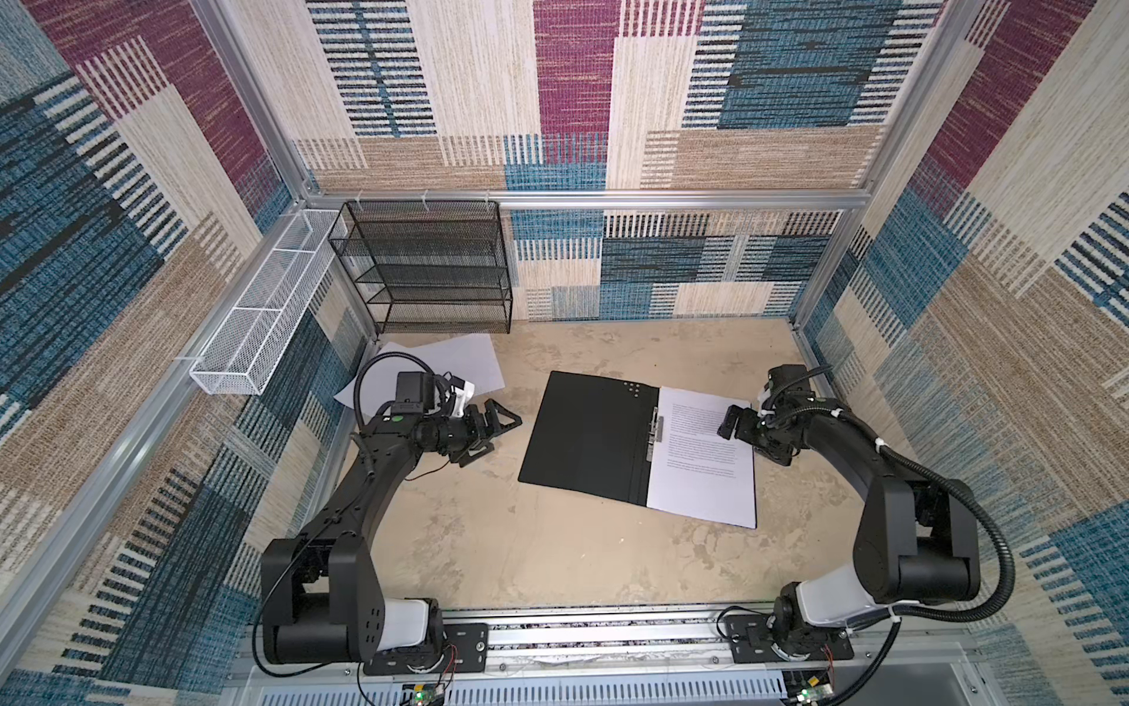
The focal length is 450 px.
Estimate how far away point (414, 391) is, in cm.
68.6
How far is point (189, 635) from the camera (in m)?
0.66
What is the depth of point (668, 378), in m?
1.12
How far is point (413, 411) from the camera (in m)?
0.68
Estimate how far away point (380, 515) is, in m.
0.52
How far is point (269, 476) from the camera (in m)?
0.84
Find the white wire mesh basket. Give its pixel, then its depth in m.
(243, 359), 0.712 m
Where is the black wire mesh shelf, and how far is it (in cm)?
(417, 273), 113.8 cm
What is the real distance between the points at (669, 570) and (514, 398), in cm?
50.5
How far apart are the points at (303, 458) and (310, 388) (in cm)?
15.3
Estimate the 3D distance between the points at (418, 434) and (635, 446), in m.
0.52
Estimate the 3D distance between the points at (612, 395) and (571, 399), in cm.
9.9
